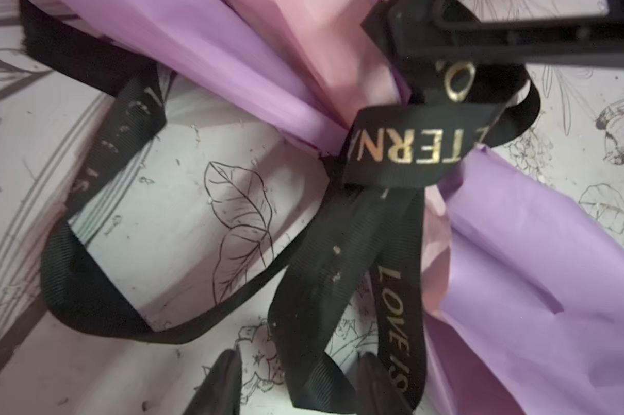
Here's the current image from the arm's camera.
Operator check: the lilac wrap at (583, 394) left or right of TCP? That's right.
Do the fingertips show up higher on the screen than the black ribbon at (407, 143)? No.
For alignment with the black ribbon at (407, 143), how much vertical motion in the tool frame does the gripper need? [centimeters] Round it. 5 centimeters up.
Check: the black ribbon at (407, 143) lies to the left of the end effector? no
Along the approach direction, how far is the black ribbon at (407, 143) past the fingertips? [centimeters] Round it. Approximately 4 centimeters.
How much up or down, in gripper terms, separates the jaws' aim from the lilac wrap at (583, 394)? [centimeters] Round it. 4 centimeters down in the tool frame.
